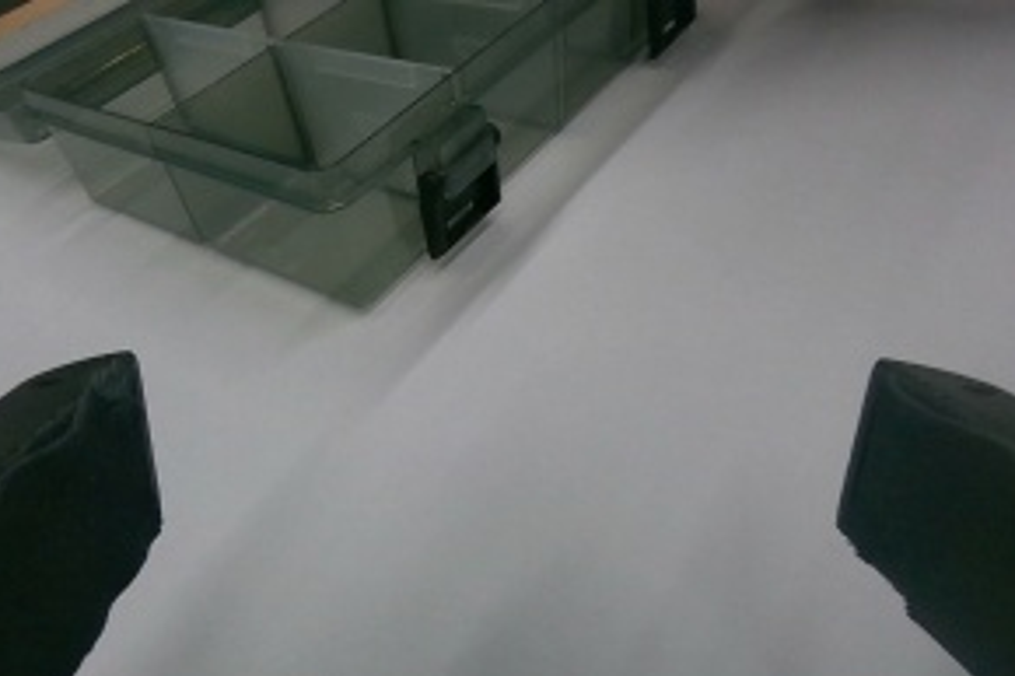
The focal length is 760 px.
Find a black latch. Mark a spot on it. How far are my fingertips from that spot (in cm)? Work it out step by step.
Where the fingertips would meet: pixel (513, 464), depth: about 11.2 cm
Black latch: pixel (456, 166), depth: about 18.3 cm
Ahead = object depth - fingertip depth = 18.3 - 11.2 = 7.1 cm
Right of the fingertips: about -0.7 cm
Down from the fingertips: about -6.8 cm
Distance = sqrt(ahead^2 + right^2 + down^2) = sqrt(7.1^2 + (-0.7)^2 + (-6.8)^2) = 9.9 cm
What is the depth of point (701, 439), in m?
0.15
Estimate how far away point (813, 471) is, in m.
0.14
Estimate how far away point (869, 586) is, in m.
0.13
